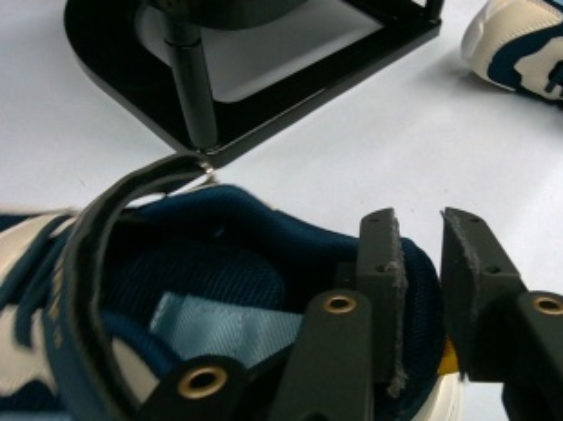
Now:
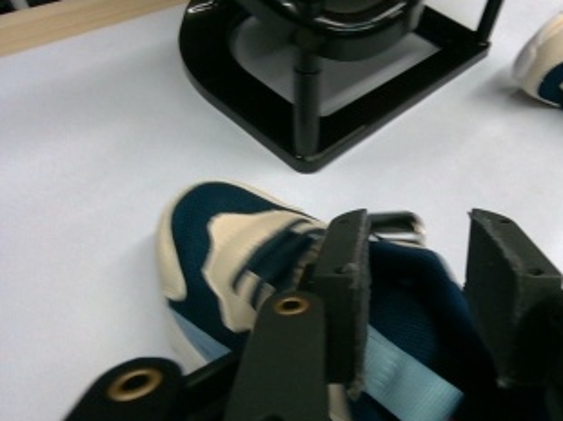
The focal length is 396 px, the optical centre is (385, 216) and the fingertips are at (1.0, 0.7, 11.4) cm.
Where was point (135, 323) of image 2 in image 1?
out of view
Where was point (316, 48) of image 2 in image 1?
[188, 13]
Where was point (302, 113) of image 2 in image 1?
[188, 95]
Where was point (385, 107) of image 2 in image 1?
[309, 92]
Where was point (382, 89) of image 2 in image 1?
[307, 71]
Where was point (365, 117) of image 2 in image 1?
[285, 102]
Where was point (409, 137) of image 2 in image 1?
[339, 125]
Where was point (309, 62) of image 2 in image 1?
[183, 32]
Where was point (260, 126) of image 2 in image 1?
[151, 113]
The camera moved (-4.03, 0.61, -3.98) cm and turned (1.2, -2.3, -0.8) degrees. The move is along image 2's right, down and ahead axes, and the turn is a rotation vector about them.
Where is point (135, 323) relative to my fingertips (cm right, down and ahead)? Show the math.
In image 1: out of view, so can't triangulate
Estimated depth: about 20.4 cm
Right of the camera = (x - centre x) * depth / focal length = (135 - 385) * 20.4 / 396 = -12.9 cm
Down from the camera = (y - centre y) * depth / focal length = (323 - 216) * 20.4 / 396 = 5.5 cm
Offset = (right, down, depth) - fingertips = (-12.9, 5.5, 20.4) - (1.0, 0.7, 11.4) = (-13.9, 4.8, 9.0) cm
Would the fingertips close on that exact spot? no
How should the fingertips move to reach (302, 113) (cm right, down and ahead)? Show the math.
In image 1: (188, 95)
Lens distortion: small
Without the rotation = (188, 95) rotated by (-1.2, 2.3, 0.8) degrees = (210, 104)
Disparity in x = 210 - 302 = -92 px
Pixels from centre = 210 - 385 = -175 px
Depth = (focal length * move right - pixels from centre * move ahead) / disparity = (396 * (-4.03) - (-175) * (-3.98)) / (-92) = (-1595.88 - 696.5) / (-92) = -2292.38 / (-92) = 24.9 cm
Right of the camera = (x - centre x) * depth / focal length = (302 - 385) * 24.9 / 396 = -5.2 cm
Down from the camera = (y - centre y) * depth / focal length = (113 - 216) * 24.9 / 396 = -6.5 cm
Offset = (right, down, depth) - fingertips = (-5.2, -6.5, 24.9) - (1.0, 0.7, 11.4) = (-6.2, -7.2, 13.5) cm
Would the fingertips close on that exact spot? no
